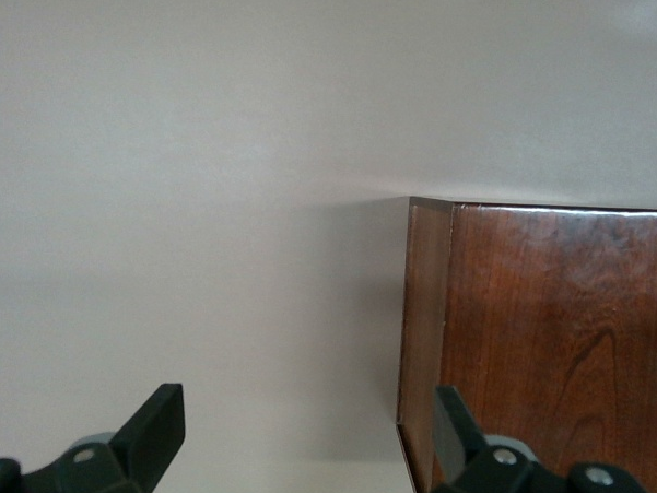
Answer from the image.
Give me the direct distance from point column 586, row 59 to point column 109, row 453. In m, please.
Answer:
0.683 m
How much more remote from the camera is point column 572, row 336 than point column 109, row 453 (m)?
Answer:
0.292 m
Judge whether point column 127, row 39 lies more than 1 m away from the camera.
Answer:
No
Please report the distance between the lens and point column 313, row 229. In m, please.
Answer:
0.598 m
Tell me the distance from the viewpoint to point column 606, row 430. In m, please.
Answer:
0.413 m
Estimate depth: point column 242, row 186. In m, please.
Answer:
0.590 m
Tell me if point column 586, row 59 is beyond 1 m from the camera.
Answer:
No
